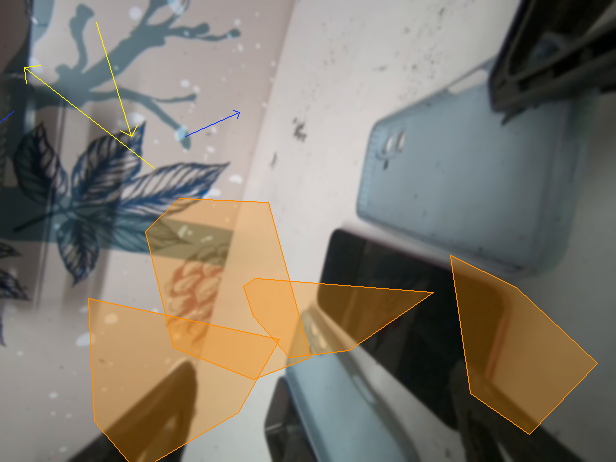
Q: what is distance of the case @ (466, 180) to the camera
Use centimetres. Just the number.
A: 11.4
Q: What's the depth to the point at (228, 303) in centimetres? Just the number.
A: 54.3
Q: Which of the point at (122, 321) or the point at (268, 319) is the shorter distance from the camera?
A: point at (268, 319)
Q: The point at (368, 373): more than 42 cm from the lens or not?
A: no
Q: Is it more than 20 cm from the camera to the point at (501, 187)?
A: no
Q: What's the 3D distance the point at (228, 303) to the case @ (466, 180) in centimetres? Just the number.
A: 51.3
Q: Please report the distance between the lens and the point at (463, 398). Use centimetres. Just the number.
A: 8.4
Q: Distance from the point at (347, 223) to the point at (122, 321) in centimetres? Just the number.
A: 61.1
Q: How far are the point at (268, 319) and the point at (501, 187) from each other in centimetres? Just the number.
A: 31.4
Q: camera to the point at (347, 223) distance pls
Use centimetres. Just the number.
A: 24.1
